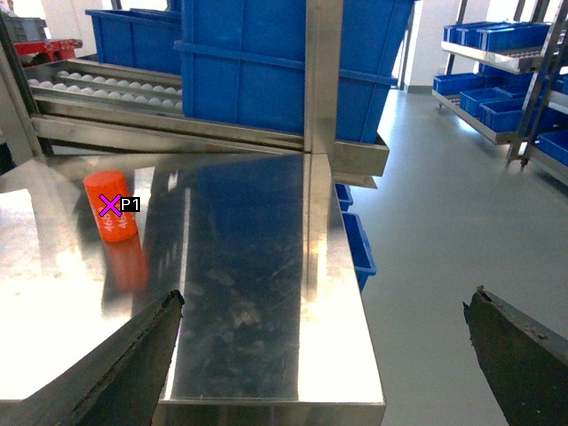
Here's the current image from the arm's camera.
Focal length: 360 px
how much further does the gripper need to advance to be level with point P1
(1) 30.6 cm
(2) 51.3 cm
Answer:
1
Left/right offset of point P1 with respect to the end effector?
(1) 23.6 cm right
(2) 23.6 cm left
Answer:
2
